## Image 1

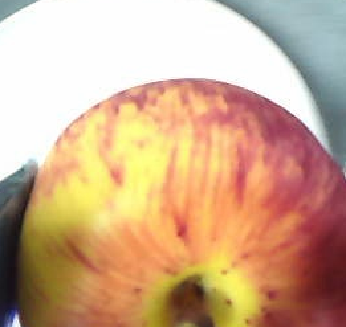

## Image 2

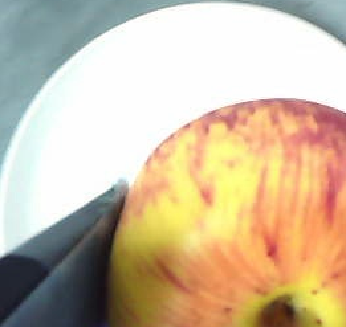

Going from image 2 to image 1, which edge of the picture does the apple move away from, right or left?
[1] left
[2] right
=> [2]
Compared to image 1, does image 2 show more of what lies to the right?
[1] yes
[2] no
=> [2]
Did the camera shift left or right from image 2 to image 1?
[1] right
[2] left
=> [1]
